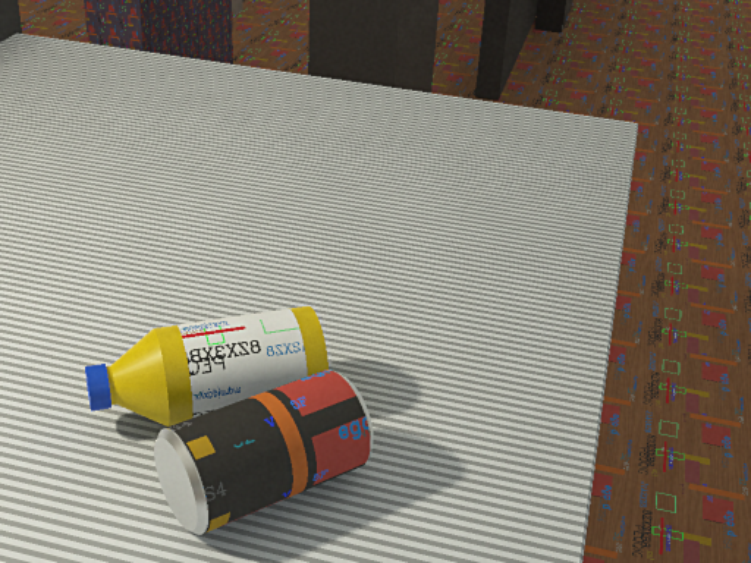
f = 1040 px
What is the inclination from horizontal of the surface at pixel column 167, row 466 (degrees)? 90°.
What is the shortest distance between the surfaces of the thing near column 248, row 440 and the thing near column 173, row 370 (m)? 0.009 m.
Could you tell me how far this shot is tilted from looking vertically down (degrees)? 58°.
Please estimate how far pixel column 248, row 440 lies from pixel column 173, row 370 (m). 0.091 m.
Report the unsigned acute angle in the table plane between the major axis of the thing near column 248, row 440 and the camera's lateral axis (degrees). 35°.
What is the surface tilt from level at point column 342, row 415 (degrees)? 42°.
